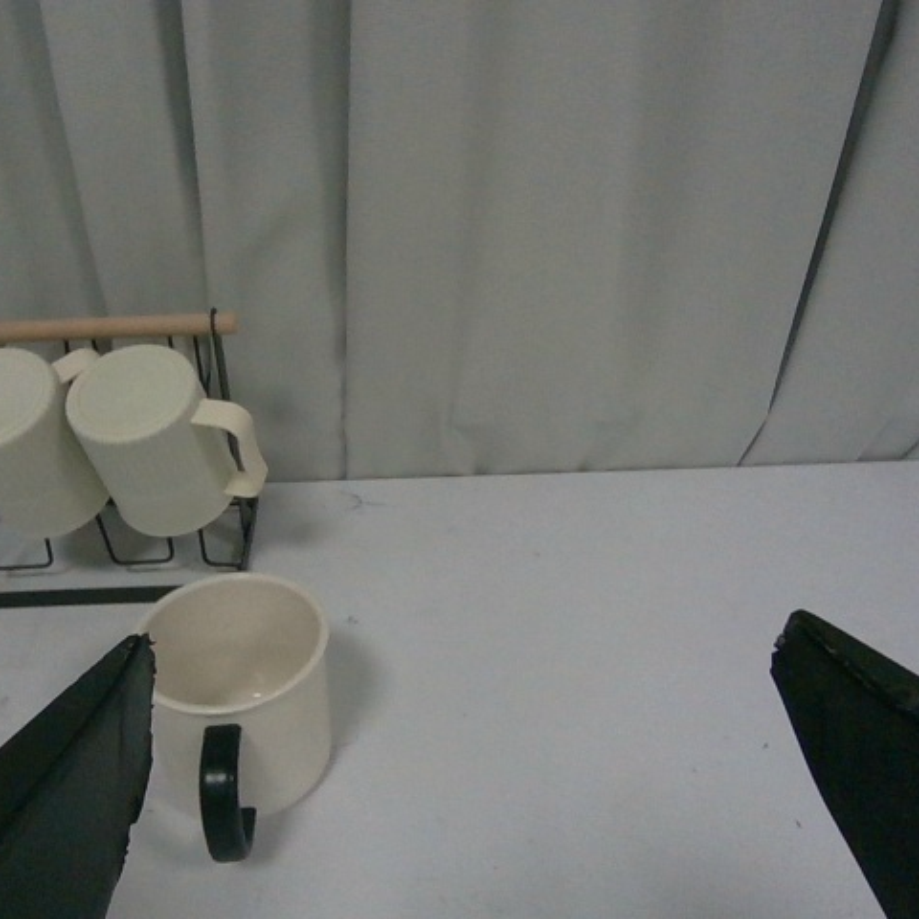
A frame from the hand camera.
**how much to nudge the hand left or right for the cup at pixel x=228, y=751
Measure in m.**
left: 0.065

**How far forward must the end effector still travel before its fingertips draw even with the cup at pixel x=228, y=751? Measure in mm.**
129

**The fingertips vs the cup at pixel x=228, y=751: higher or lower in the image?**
higher

